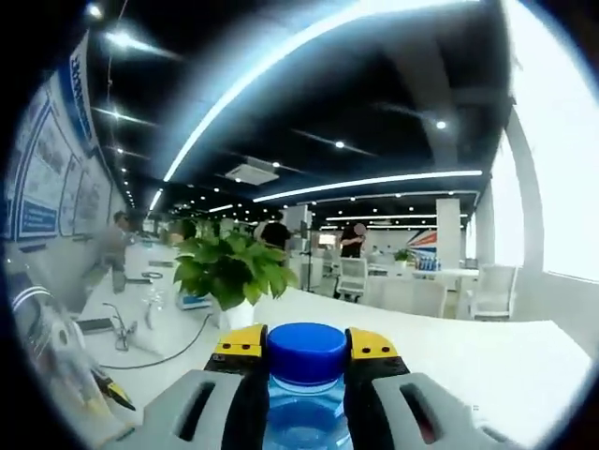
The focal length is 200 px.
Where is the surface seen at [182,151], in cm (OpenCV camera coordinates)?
(-239.8, -152.3, 306.1)

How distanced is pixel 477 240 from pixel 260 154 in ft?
16.44

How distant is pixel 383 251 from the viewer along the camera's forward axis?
4734 millimetres

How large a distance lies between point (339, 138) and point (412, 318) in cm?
281.3

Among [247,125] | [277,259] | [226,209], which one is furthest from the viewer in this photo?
[226,209]

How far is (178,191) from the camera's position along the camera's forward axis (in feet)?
14.56

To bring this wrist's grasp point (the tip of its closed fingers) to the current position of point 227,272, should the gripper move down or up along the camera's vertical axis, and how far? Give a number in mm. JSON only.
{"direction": "down", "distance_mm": 53}

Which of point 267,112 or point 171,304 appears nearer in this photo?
point 171,304

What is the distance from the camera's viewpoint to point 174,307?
1.986 feet

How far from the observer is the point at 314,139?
292.6 cm

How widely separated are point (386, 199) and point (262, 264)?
15.744ft

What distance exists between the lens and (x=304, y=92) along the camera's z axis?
2.03 meters

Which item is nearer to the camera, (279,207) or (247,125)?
(247,125)

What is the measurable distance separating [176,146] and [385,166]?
3988mm

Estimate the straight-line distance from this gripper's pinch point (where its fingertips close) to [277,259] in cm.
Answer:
44.4

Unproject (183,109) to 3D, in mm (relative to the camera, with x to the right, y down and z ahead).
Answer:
(-1787, -1754, 2059)

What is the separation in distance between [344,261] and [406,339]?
2372mm

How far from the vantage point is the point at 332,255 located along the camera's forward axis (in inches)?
186.95

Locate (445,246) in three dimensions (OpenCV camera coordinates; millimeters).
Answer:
(3206, 364, 3768)

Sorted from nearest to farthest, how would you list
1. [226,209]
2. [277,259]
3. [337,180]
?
[277,259] → [337,180] → [226,209]

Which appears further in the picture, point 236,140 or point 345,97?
point 236,140

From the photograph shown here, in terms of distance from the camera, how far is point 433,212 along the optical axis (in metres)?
4.32

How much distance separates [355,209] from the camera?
507.9cm

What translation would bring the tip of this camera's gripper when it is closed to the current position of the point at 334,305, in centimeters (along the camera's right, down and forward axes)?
(12.8, 32.5, 82.6)

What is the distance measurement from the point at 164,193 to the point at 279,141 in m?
3.68

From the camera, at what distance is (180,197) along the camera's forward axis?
4.45 meters

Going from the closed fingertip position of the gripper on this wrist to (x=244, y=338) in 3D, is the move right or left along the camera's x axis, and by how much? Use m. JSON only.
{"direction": "left", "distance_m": 0.042}
